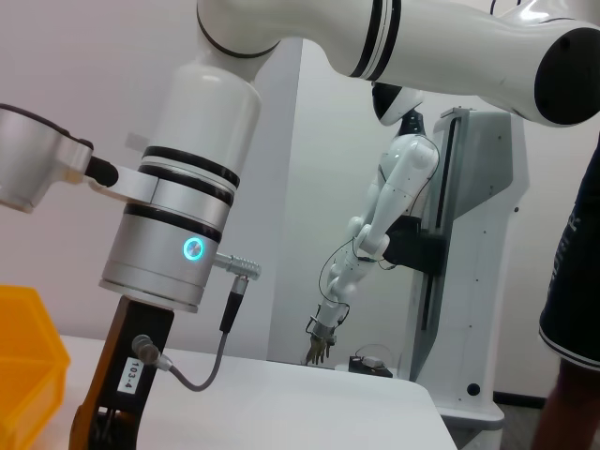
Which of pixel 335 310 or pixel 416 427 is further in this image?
pixel 335 310

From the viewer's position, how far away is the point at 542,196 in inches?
103.77

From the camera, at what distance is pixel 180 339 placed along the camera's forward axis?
77.5 centimetres

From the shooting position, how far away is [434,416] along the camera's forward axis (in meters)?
0.615

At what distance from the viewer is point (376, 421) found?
22.97 inches

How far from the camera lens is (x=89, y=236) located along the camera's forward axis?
76.1 centimetres

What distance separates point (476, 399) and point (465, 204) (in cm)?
66.3

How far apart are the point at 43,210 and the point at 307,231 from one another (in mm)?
1844

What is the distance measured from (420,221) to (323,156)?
0.725 meters

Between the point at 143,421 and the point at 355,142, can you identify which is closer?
the point at 143,421

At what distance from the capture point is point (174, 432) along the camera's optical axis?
0.510 meters

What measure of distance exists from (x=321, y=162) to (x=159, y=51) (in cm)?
182.2

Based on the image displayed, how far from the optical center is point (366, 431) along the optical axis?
55.7 centimetres

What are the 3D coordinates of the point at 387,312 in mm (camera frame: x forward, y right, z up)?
(2626, 432, -391)

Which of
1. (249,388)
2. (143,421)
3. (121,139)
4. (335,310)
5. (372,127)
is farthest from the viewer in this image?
(372,127)

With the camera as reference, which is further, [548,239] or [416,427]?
[548,239]

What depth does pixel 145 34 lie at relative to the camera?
740mm

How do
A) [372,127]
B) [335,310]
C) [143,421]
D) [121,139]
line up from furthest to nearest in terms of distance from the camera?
[372,127] > [335,310] > [121,139] > [143,421]

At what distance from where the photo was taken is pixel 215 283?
76.9 cm

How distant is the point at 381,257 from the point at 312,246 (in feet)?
2.456

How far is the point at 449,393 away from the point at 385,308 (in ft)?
2.347

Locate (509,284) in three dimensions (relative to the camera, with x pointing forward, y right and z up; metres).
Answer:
(2.676, 1.004, -0.265)

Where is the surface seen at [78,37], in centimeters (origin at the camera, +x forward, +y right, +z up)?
(73.9, -27.6, 24.5)
